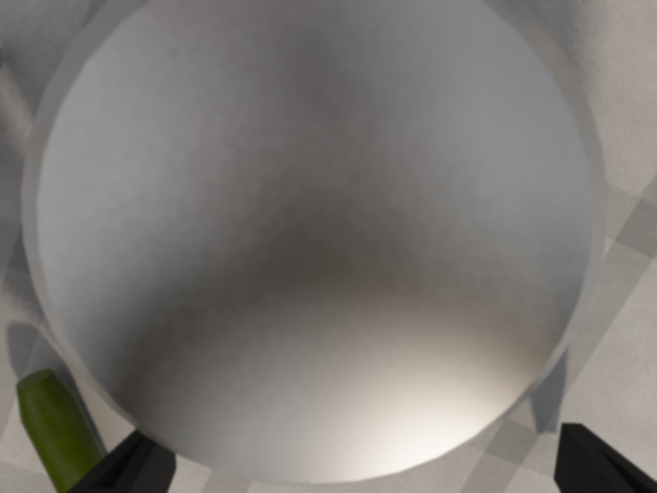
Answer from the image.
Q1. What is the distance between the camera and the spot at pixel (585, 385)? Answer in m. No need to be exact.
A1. 0.13 m

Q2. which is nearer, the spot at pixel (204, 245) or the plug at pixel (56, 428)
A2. The spot at pixel (204, 245)

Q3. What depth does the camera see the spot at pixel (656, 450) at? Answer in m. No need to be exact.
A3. 0.13 m

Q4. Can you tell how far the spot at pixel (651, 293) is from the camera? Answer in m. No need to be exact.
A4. 0.12 m

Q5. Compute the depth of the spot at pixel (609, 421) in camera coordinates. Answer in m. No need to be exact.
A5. 0.13 m

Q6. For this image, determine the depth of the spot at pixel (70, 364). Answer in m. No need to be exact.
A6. 0.12 m

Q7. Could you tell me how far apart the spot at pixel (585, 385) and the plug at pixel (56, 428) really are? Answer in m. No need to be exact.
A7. 0.11 m

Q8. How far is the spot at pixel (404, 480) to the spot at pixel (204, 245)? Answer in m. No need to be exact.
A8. 0.08 m

